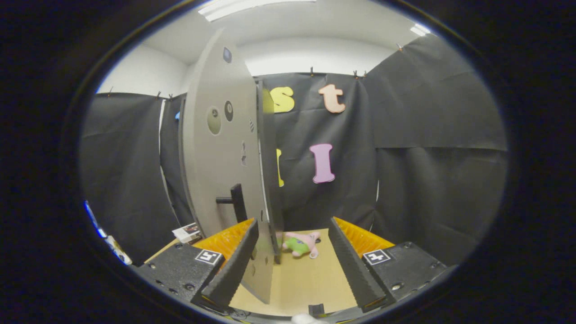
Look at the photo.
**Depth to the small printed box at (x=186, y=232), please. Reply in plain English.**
655 millimeters from the camera.

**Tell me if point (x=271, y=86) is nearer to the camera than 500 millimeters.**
No.

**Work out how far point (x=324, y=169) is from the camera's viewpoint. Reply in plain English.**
938 millimeters, roughly.

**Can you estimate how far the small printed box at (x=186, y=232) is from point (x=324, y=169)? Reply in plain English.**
The distance is about 1017 millimeters.

